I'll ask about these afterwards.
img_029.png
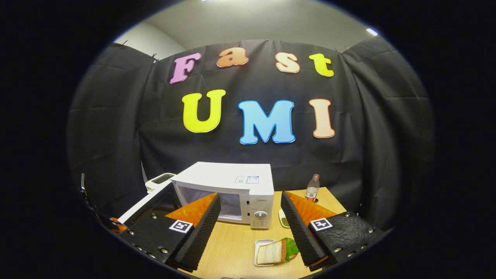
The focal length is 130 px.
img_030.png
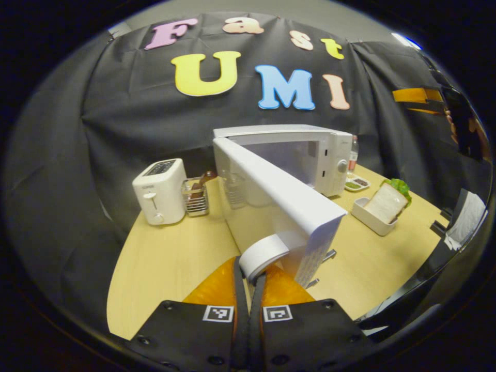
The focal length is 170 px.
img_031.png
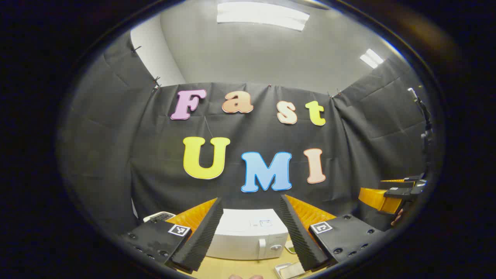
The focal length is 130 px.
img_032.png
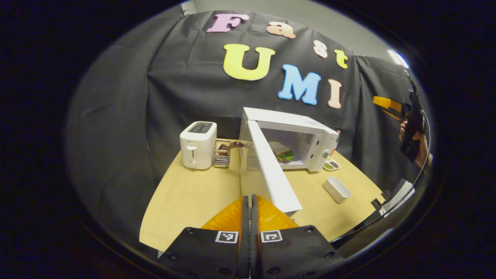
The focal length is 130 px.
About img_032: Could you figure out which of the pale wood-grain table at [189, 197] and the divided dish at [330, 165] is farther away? divided dish
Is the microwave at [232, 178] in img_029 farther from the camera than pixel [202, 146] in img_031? no
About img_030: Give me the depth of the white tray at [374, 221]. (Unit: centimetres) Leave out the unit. 38.2
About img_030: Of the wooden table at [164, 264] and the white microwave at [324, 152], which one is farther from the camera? white microwave
